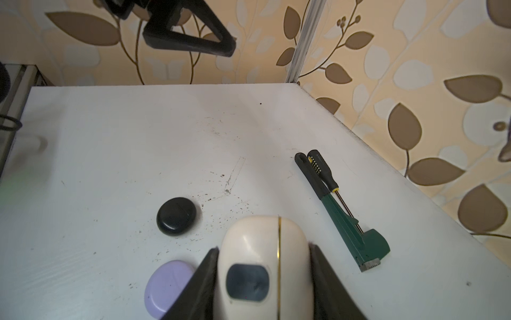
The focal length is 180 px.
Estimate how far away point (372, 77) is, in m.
0.51
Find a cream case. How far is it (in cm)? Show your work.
Location: (261, 276)
Edges: (217, 268), (310, 268)
Size in the image = 310 − 217 = 93 px
Actual size ≈ 4.1 cm
Depth = focal length × actual size ÷ size in the image = 180 × 4.1 ÷ 93 = 7.9 cm
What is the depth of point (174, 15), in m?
0.19
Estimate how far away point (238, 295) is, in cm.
7.1
